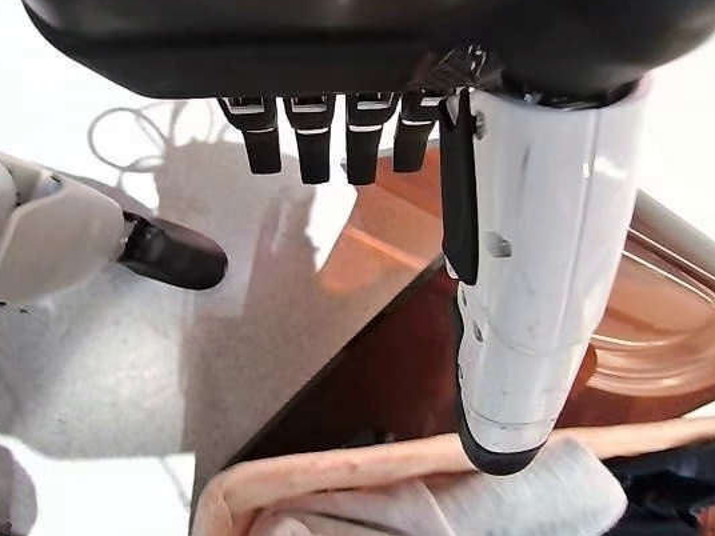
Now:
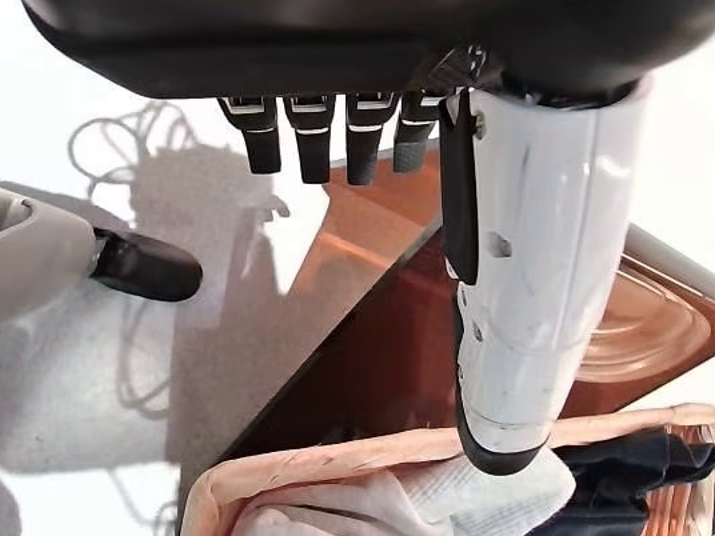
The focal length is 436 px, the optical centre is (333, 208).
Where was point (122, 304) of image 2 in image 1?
[147, 290]
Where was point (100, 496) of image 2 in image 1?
[121, 483]
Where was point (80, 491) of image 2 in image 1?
[99, 476]
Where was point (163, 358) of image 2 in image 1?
[185, 346]
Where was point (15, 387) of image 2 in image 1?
[39, 368]
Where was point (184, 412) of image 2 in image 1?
[204, 402]
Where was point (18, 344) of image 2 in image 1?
[43, 325]
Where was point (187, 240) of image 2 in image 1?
[213, 229]
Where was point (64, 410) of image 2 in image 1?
[87, 393]
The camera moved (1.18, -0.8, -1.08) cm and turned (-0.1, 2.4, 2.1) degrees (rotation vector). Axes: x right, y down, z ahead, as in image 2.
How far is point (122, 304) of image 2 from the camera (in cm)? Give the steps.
Match in image 1: (147, 290)
Lens distortion: small
Without the rotation = (147, 290) rotated by (0.1, -2.4, -2.1) degrees = (128, 298)
Parallax in x = 128 - 122 = 6 px, too small to triangulate
Depth: about 45.5 cm
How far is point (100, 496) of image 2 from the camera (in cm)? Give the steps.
Match in image 1: (121, 483)
Lens distortion: small
Without the rotation = (121, 483) rotated by (0.1, -2.4, -2.1) degrees = (109, 496)
Parallax in x = 109 - 100 = 9 px, too small to triangulate
Depth: about 41.9 cm
